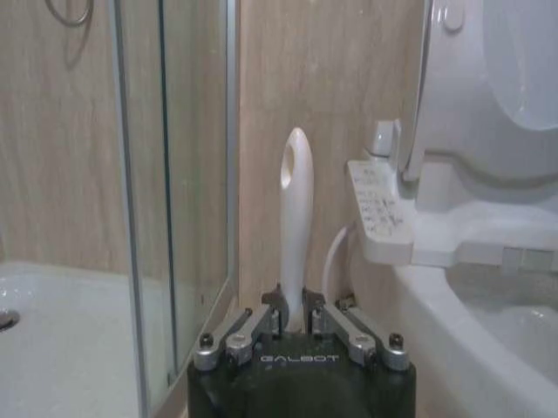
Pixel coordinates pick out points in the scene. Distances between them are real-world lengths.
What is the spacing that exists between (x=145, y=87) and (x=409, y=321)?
493 millimetres

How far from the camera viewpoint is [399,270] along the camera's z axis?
0.470 meters

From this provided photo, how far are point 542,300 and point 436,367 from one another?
0.965 ft

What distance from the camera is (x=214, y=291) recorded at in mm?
810

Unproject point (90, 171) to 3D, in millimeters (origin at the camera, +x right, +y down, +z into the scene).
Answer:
(-656, -105, 962)

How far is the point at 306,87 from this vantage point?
0.846m

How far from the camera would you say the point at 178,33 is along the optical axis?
1.778ft

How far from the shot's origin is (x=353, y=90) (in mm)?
833

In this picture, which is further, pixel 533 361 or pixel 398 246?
pixel 533 361

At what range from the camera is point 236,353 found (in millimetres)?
123

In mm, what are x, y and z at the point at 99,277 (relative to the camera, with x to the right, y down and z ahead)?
(-655, 176, 1011)

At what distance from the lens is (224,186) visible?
2.896ft

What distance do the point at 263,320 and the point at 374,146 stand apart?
0.602m

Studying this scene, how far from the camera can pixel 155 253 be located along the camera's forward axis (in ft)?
1.509

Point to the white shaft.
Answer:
(296, 228)

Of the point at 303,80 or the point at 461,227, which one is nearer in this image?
the point at 461,227

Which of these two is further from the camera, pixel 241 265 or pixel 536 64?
pixel 241 265

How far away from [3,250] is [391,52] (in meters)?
1.406
